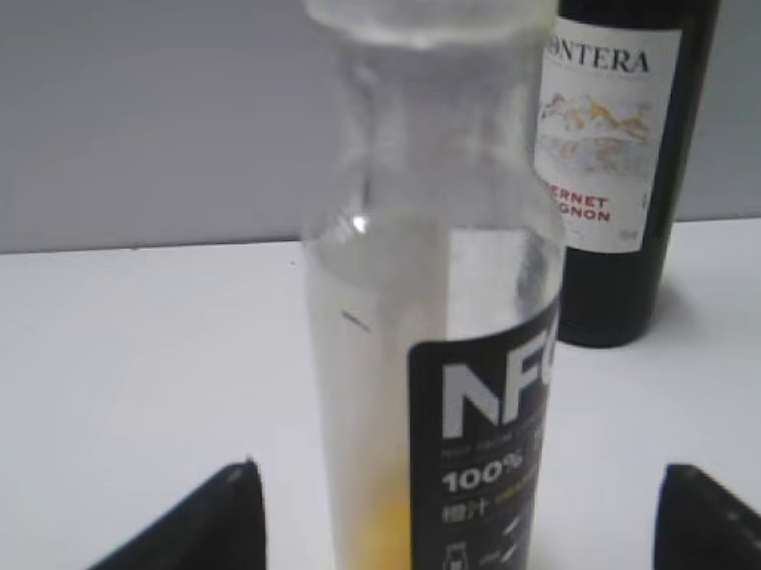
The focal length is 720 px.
For the fingertips to be even with the bottle located at (628, 48), the arm must advance 19.2 cm.
In this image, the bottle located at (628, 48) sits on the gripper's right.
Seen from the hand camera, aiming at the bottle located at (628, 48) calls for a shift up.
